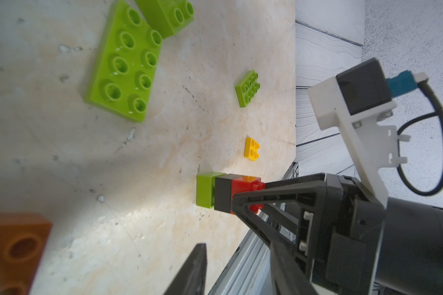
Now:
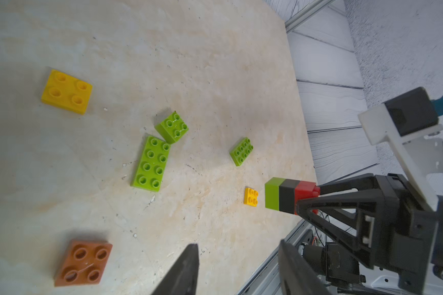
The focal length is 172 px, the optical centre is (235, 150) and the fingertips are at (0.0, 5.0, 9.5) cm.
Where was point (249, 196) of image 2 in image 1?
[251, 148]
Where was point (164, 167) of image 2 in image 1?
[152, 80]
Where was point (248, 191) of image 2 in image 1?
[250, 141]
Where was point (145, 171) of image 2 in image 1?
[118, 74]
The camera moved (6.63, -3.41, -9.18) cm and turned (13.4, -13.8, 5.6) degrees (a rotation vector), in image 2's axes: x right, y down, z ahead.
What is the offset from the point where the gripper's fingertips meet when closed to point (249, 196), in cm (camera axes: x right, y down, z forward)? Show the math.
Match in image 1: (251, 148)
Lens distortion: small
Corrected for the turn = (251, 148) rotated by (-13.4, 13.8, -5.6) degrees = (297, 186)
Parallax in x = 297 − 249 = 48 px
Pixels from centre = 297 − 235 = 62 px
Depth = (focal length × move right − pixels from centre × move ahead) / parallax = (172 × 6.63 − 62 × (-9.18)) / 48 = (1140.36 − (-569.16)) / 48 = 1709.52 / 48 = 35.6 cm
Right of the camera ≈ 2.9 cm
Down from the camera ≈ 8.8 cm
From the fingertips = (right, down, depth) − fingertips = (2.9, 8.8, 35.6) − (0.0, 5.0, 9.5) = (2.9, 3.8, 26.1) cm
Is that point where the fingertips would close? no
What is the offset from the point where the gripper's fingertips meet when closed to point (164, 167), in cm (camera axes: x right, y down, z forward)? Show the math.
Match in image 1: (152, 80)
Lens distortion: small
Corrected for the turn = (152, 80) rotated by (-13.4, 13.8, -5.6) degrees = (198, 133)
Parallax in x = 198 − 164 = 34 px
Pixels from centre = 198 − 235 = -37 px
Depth = (focal length × move right − pixels from centre × move ahead) / parallax = (172 × 6.63 − (-37) × (-9.18)) / 34 = (1140.36 − 339.66) / 34 = 800.7 / 34 = 23.6 cm
Right of the camera ≈ -9.6 cm
Down from the camera ≈ 2.2 cm
From the fingertips = (right, down, depth) − fingertips = (-9.6, 2.2, 23.6) − (0.0, 5.0, 9.5) = (-9.6, -2.8, 14.1) cm
Is that point where the fingertips would close? no
